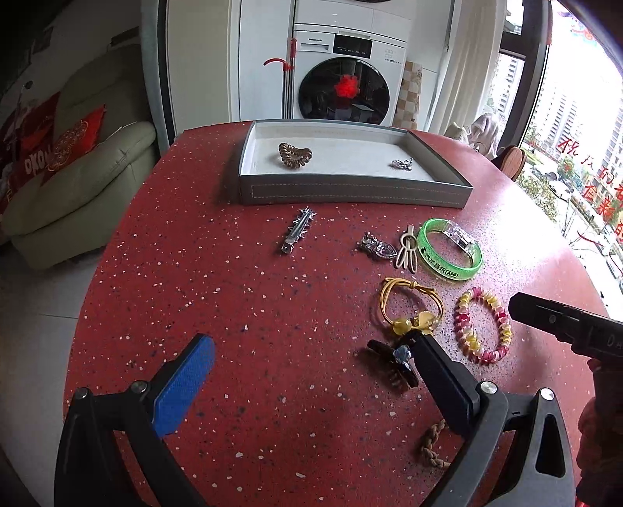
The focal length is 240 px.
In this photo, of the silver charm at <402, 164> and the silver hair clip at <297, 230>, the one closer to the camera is the silver hair clip.
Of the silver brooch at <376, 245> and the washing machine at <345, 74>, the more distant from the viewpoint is the washing machine.
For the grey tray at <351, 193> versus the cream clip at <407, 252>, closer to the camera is the cream clip.
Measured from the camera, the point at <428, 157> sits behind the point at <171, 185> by 7.0 centimetres.
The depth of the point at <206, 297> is 17.0 centimetres.
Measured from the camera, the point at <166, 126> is 77.6 centimetres away.
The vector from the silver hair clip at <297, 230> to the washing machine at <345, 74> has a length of 120.3 centimetres.
